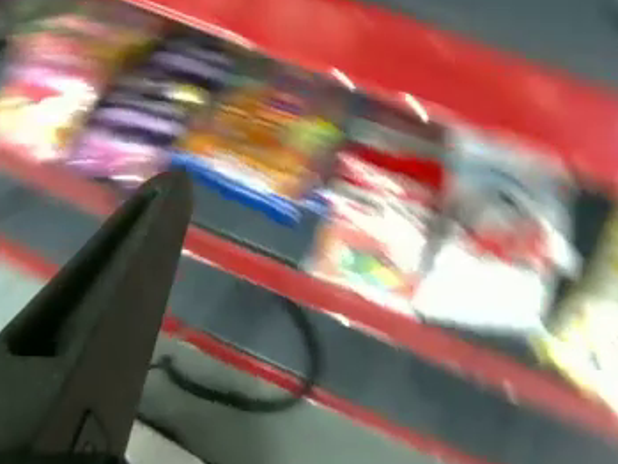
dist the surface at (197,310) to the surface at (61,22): 505 millimetres
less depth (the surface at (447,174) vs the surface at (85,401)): the surface at (85,401)
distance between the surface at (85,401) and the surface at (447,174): 589 millimetres
